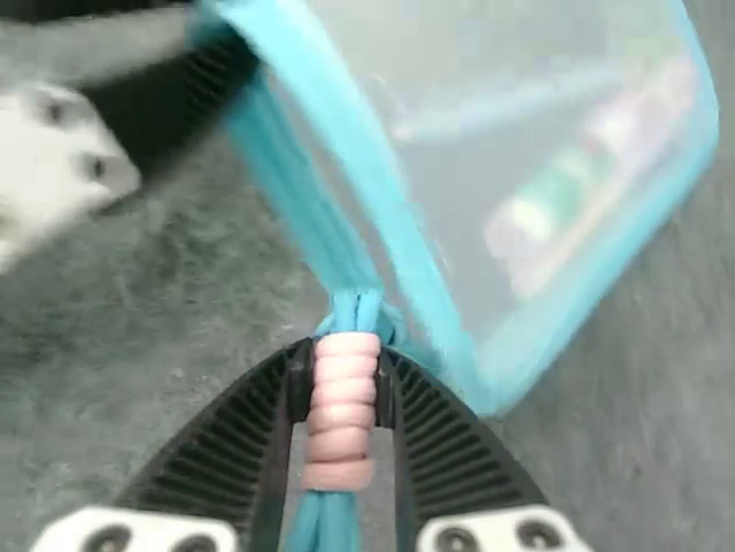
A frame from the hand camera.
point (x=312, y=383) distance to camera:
12 cm.
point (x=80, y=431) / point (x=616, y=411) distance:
24 cm.
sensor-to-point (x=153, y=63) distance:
11 cm.
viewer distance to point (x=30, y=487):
21 cm.
